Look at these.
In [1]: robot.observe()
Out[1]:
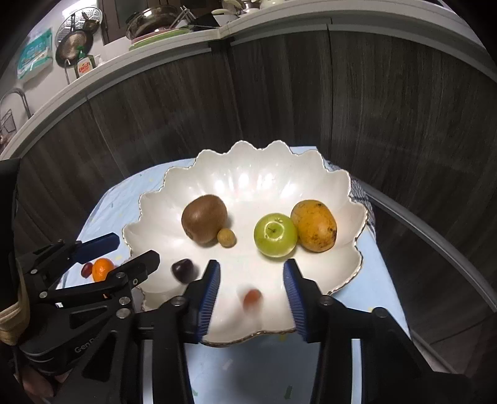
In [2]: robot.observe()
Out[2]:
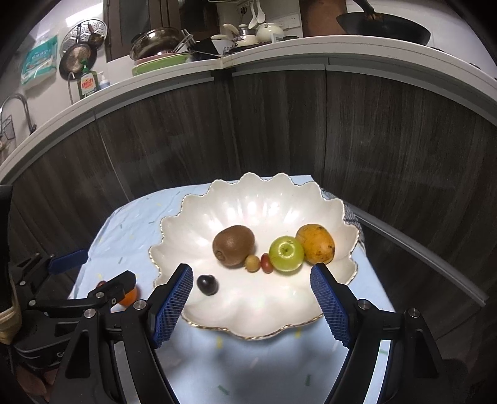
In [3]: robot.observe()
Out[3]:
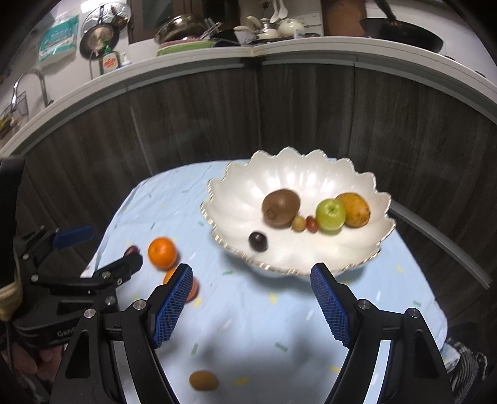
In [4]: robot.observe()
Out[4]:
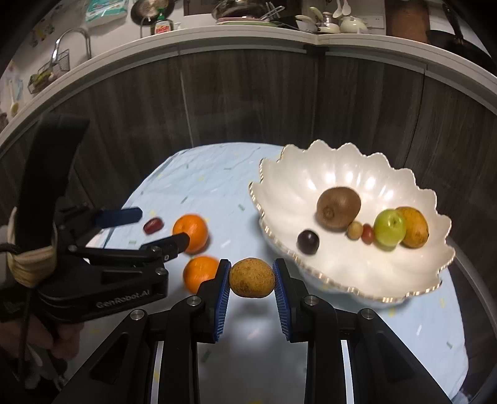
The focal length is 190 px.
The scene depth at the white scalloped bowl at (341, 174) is 31.0cm.
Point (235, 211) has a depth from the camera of 28.9cm.
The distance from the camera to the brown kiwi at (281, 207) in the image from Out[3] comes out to 27.3cm.
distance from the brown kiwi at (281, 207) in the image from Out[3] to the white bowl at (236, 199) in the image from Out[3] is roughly 9.6cm
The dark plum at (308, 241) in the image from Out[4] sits 20.4cm from the camera.
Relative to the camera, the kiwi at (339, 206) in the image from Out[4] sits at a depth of 21.4cm.
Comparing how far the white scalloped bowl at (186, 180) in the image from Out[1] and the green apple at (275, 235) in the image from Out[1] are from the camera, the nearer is the green apple.
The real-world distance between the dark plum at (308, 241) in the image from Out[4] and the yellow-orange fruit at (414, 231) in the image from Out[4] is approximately 15.3cm.
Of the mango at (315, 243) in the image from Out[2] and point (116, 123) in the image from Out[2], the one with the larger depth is point (116, 123) in the image from Out[2].
